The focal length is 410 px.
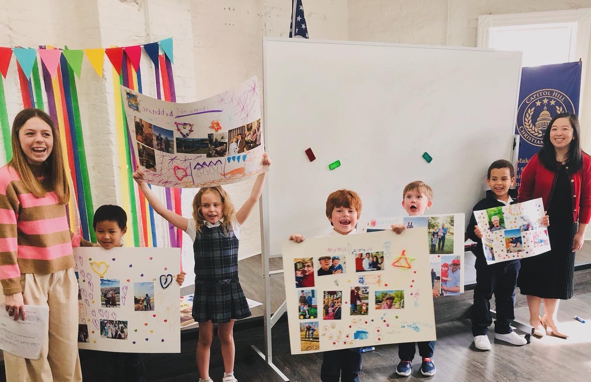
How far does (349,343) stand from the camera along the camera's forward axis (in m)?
1.72

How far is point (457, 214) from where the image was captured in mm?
2160

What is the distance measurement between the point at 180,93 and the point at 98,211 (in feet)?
5.12

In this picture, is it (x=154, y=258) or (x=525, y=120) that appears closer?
(x=154, y=258)

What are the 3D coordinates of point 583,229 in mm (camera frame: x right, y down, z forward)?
(1729, 234, 2488)

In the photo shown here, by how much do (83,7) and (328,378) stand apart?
2.66 metres

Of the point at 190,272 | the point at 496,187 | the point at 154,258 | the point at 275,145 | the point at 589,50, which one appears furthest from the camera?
the point at 589,50

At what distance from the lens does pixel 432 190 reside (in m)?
2.54

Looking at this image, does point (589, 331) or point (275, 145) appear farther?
point (589, 331)

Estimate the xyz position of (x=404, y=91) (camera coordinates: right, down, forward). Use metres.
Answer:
(0.63, -0.57, 2.38)

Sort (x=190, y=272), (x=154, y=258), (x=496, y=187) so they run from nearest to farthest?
1. (x=154, y=258)
2. (x=496, y=187)
3. (x=190, y=272)

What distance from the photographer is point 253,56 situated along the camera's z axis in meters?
3.91

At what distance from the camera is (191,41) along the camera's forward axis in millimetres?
3141

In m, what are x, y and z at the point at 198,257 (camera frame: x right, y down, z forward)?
(-0.45, 0.30, 1.90)

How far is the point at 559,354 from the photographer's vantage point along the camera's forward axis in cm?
241

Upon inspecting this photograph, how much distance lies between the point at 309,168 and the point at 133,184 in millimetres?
1385

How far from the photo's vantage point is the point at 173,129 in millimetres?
1619

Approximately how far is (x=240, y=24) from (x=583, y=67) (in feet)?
10.8

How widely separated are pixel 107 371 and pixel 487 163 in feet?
8.05

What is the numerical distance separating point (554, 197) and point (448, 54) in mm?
1062

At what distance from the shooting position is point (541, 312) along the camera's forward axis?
2994 mm

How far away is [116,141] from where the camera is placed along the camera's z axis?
2.78 meters
